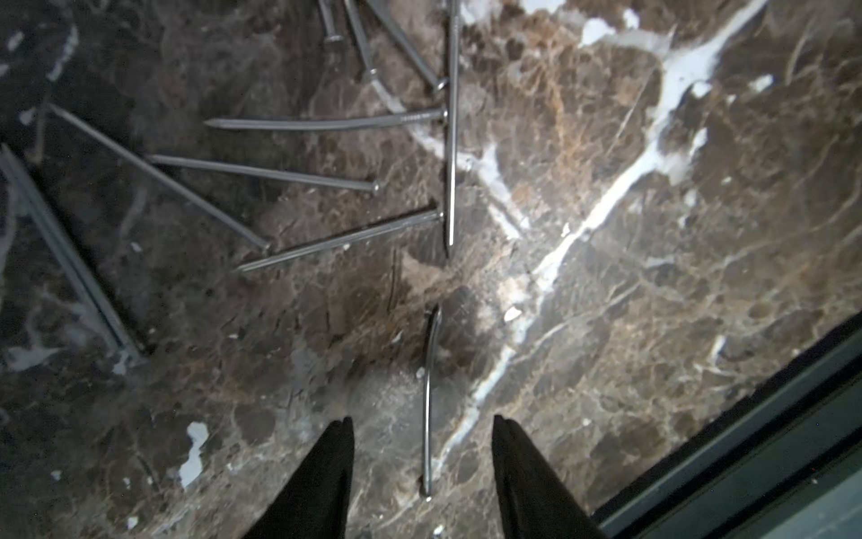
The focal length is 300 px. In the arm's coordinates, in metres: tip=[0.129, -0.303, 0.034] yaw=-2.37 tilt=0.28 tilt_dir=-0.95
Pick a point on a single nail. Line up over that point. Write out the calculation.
Single nail: at (427, 410)
Going straight down, the gripper lands at: (421, 390)
Gap right in the picture ≈ 0.002 m
Gap up in the picture ≈ -0.008 m
Picture right, in the arm's axes = (cos(yaw), sin(yaw)) = (cos(-2.37), sin(-2.37)) = (-0.717, -0.697)
Picture up, in the arm's axes = (-sin(yaw), cos(yaw)) = (0.697, -0.717)
Move = gap right × picture right + gap up × picture up = 0.002 × (-0.717, -0.697) + (-0.008) × (0.697, -0.717) = (-0.007, 0.004) m
Target = tip + move = (0.129, -0.303) + (-0.007, 0.004) = (0.122, -0.299) m
Length of the move = √((-0.007)² + 0.004²) = 0.008 m
Lined up already (within 0.02 m)? 0.008 < 0.02, so yes
